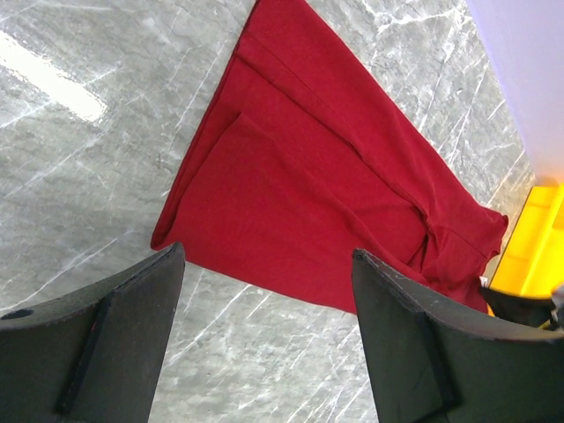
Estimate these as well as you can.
Can you tell me the distance from the gripper's fingers to the red cloth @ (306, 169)? -> 227 millimeters.
